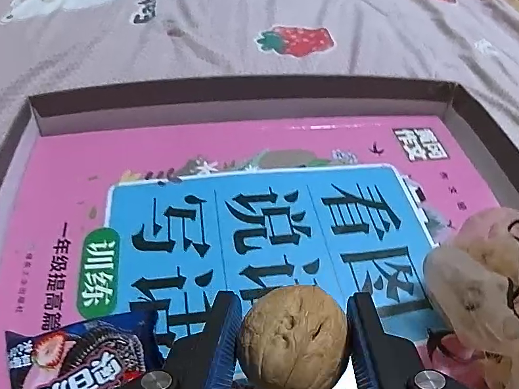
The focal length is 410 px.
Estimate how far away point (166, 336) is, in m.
0.156
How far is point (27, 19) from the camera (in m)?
0.318
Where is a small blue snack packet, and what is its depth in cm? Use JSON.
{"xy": [75, 363], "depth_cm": 11.9}
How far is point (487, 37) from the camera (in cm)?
42.3
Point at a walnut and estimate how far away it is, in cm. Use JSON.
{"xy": [295, 330], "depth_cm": 10.1}
